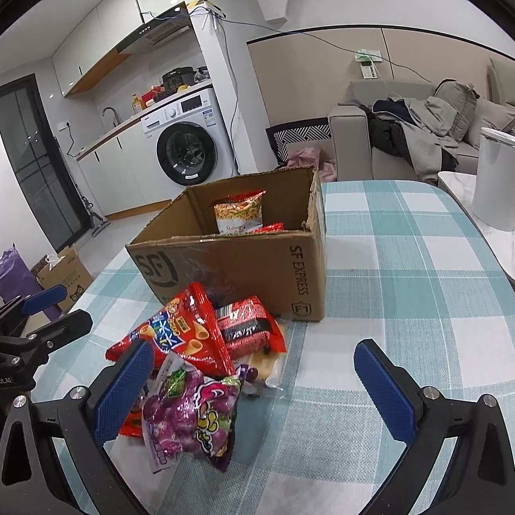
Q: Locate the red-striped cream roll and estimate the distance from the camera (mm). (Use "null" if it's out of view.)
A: null
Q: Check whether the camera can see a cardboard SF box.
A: Yep
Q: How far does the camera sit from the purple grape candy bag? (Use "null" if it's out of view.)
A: 143 mm
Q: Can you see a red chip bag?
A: Yep
